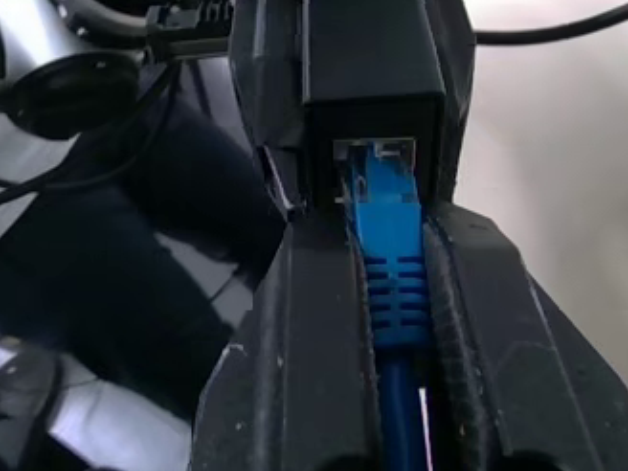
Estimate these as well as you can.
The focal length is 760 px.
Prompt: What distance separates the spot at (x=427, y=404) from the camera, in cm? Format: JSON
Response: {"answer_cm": 7.9}

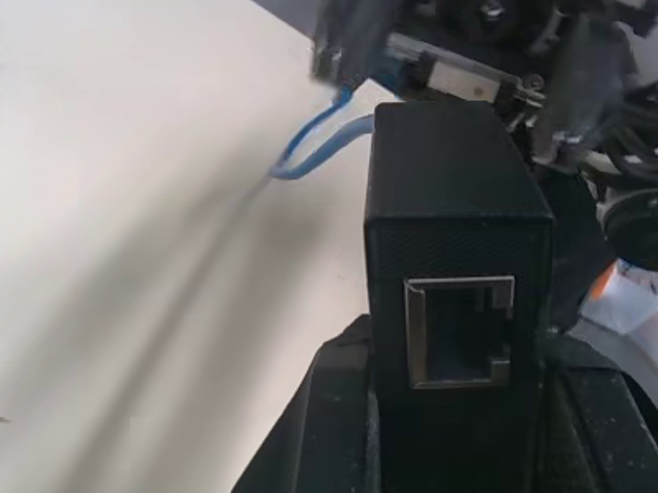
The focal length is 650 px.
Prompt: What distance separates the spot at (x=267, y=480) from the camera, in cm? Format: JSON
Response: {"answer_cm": 6.6}

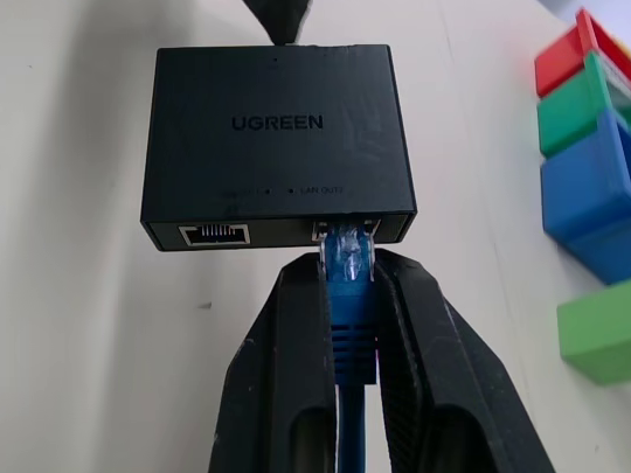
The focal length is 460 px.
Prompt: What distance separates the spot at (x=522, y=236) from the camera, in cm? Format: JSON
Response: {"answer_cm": 38.8}

